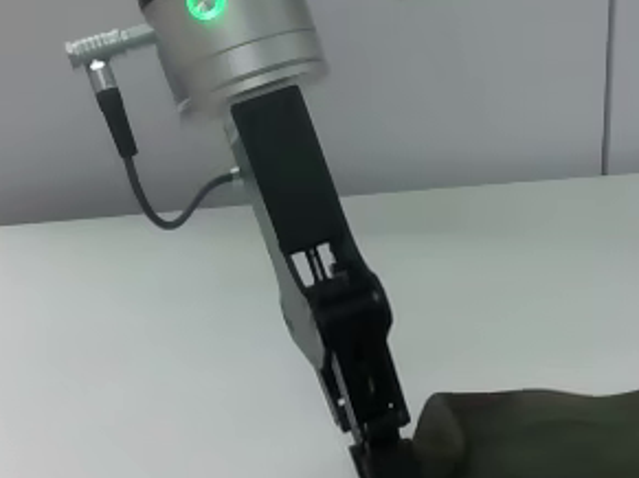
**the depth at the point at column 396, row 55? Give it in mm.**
Roughly 794mm.

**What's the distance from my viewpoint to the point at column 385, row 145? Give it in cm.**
Roughly 81.7cm.

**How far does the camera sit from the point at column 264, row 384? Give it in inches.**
Roughly 22.6in.

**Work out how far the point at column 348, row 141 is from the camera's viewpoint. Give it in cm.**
Roughly 81.3cm.

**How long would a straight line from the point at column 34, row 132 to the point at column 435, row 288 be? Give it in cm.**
Roughly 27.3cm.

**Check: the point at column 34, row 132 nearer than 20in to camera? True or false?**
False.

